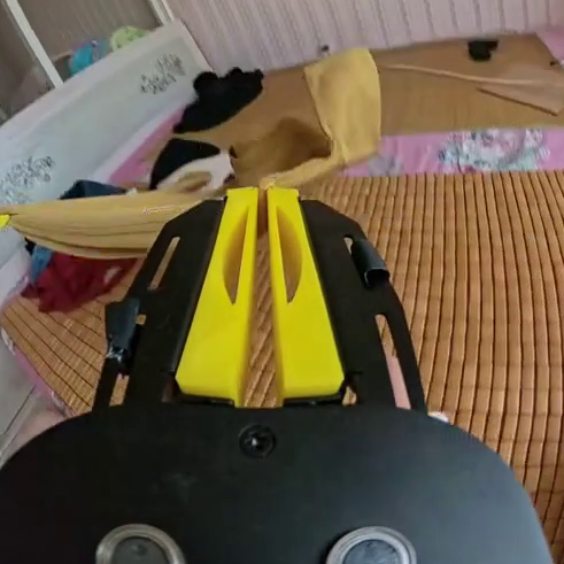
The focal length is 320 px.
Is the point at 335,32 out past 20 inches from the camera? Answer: Yep
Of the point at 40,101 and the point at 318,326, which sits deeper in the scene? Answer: The point at 40,101
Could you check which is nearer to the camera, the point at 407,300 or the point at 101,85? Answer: The point at 407,300
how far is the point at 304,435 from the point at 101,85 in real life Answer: 62.1 inches
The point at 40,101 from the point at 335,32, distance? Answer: 52.1 inches
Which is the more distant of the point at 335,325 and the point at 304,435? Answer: The point at 335,325
